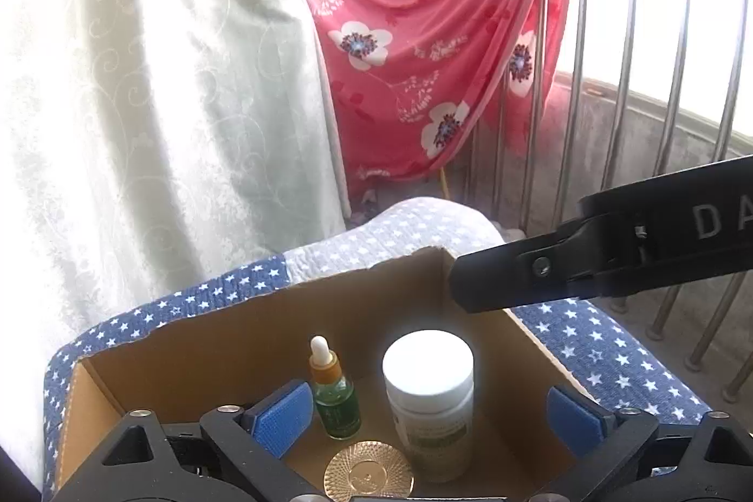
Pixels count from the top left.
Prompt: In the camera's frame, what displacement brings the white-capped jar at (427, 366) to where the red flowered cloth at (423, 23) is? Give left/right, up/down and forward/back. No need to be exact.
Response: Left 1 inch, up 35 inches, forward 34 inches.

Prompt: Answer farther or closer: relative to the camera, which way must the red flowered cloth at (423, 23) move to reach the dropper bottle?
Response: Closer.

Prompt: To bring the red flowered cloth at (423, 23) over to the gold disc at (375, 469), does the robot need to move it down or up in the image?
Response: Down.

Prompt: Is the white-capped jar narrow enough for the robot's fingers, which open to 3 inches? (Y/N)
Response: Y.

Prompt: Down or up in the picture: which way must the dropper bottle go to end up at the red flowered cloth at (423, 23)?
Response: Up.

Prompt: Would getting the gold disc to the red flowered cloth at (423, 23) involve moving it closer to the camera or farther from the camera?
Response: Farther.

